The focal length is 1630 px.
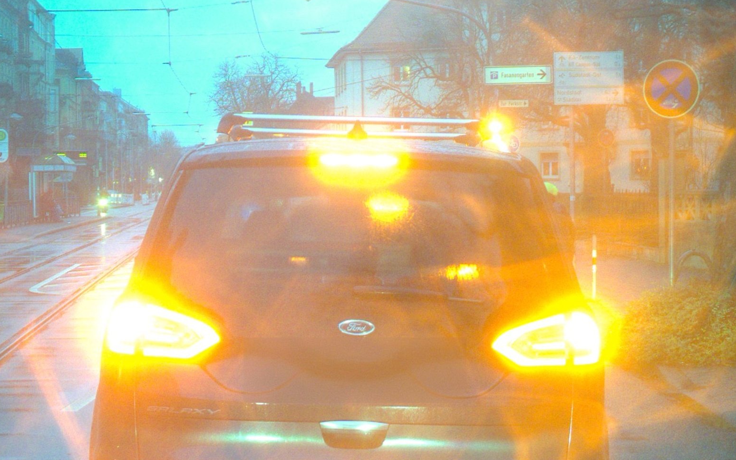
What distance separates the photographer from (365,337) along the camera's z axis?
17.0 ft

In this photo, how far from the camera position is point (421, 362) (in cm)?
518

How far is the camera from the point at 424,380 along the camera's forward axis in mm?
5164

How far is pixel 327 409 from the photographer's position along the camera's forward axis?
203 inches

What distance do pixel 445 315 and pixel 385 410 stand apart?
36 centimetres

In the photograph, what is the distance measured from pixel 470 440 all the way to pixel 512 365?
0.28 metres

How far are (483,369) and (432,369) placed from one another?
167mm

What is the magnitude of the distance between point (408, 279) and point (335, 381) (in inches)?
16.1

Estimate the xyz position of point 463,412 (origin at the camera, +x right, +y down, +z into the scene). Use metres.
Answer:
(0.30, 0.58, 5.23)

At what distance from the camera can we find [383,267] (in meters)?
5.20

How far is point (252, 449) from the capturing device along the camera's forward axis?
5.10 meters

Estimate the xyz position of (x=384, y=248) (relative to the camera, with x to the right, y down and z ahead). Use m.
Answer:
(0.05, 0.06, 5.19)

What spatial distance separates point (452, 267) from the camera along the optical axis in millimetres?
5275

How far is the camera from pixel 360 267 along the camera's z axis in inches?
204

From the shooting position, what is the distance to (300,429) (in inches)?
203

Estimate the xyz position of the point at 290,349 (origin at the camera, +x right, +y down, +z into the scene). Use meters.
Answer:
(-0.25, 0.38, 5.20)

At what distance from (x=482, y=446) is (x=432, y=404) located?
0.67 feet

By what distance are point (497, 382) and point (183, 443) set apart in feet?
3.36
